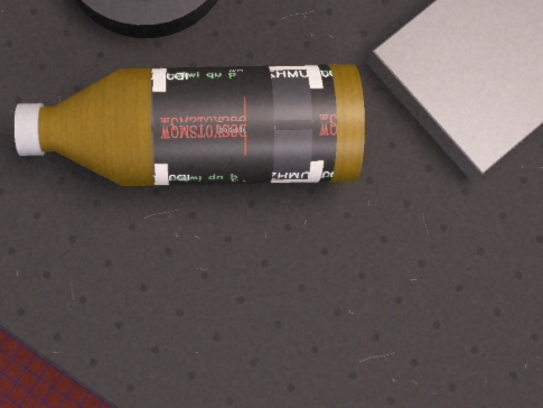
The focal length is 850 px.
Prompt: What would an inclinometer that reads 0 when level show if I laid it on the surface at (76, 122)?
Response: 29°

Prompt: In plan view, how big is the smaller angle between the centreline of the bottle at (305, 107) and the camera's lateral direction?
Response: 2°

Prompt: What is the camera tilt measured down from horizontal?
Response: 80°

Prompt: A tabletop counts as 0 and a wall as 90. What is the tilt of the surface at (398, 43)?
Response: 0°

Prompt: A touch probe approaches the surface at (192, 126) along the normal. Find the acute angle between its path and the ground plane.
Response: 76°

